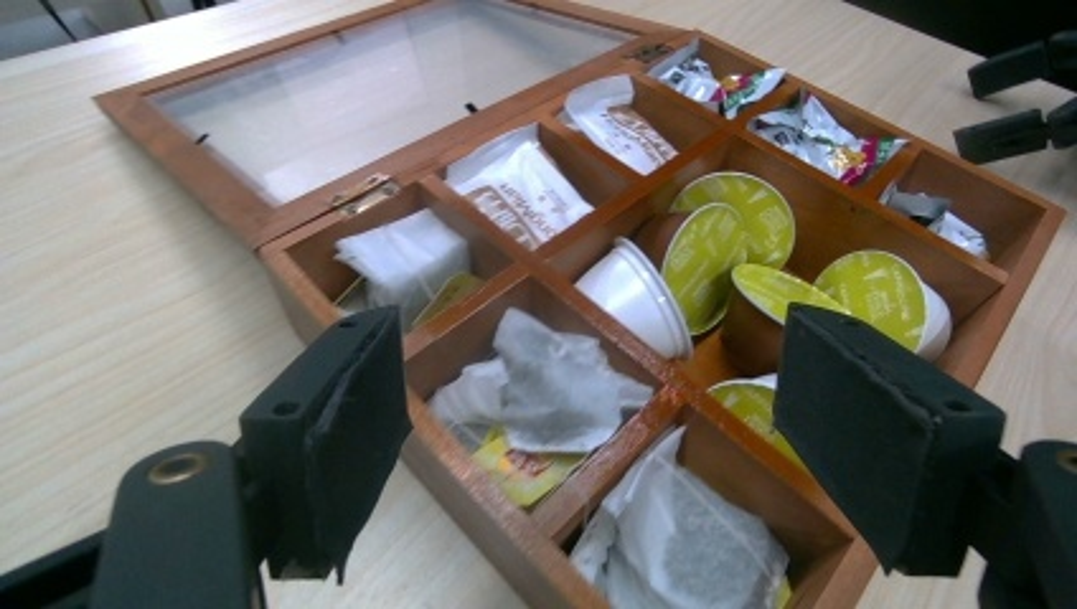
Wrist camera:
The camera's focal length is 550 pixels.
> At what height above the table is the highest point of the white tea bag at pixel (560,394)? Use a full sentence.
Measured up from the table, the highest point of the white tea bag at pixel (560,394) is at 53 mm.
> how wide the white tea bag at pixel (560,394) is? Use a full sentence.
The true width of the white tea bag at pixel (560,394) is 39 mm.
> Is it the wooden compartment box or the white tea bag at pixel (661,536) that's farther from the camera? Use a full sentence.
Between the wooden compartment box and the white tea bag at pixel (661,536), the object deeper in the scene is the wooden compartment box.
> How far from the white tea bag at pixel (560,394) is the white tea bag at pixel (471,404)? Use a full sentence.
A straight line from the white tea bag at pixel (471,404) to the white tea bag at pixel (560,394) would be 30 mm long.
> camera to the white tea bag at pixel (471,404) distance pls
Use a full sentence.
The z-distance from the camera to the white tea bag at pixel (471,404) is 171 mm.
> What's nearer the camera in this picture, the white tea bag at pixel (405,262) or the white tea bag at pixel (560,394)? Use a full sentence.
Weighing the white tea bag at pixel (405,262) against the white tea bag at pixel (560,394) for camera distance, the nearer is the white tea bag at pixel (560,394).
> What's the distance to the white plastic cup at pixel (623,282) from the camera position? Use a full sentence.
In this image, the depth of the white plastic cup at pixel (623,282) is roughly 192 mm.
